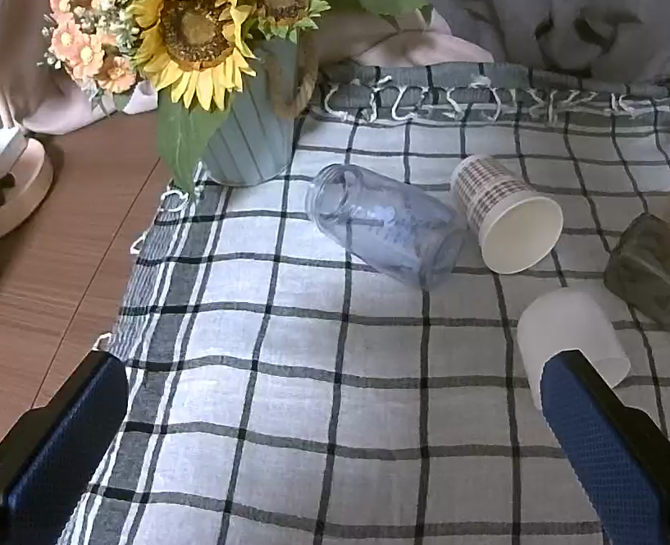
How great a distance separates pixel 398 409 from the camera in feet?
1.095

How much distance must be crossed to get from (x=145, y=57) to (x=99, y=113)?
38.2 centimetres

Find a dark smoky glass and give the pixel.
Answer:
[664, 272]

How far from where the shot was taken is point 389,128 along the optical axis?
544mm

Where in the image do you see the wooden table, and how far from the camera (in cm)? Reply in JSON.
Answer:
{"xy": [29, 309], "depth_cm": 41.3}

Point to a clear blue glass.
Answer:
(386,223)

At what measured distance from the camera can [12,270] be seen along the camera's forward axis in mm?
447

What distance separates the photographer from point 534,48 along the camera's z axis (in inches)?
20.10

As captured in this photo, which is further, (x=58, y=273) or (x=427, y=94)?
(x=427, y=94)

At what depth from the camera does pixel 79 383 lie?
3.50 inches

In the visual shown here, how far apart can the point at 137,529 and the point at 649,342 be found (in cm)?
39.5

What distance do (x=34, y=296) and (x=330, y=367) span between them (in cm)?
29.5

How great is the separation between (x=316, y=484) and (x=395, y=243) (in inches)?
7.56

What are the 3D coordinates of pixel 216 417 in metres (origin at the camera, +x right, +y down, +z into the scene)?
(-0.082, 0.103, 0.338)

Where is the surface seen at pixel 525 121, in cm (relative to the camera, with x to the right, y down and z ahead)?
(22.0, -16.8, 53.0)

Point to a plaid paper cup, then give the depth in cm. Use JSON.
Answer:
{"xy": [505, 212], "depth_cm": 35.9}

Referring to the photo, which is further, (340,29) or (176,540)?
(340,29)

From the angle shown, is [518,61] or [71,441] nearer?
[71,441]

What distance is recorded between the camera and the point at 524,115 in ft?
1.765

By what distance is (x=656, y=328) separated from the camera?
13.66 inches

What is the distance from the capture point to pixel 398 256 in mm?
396
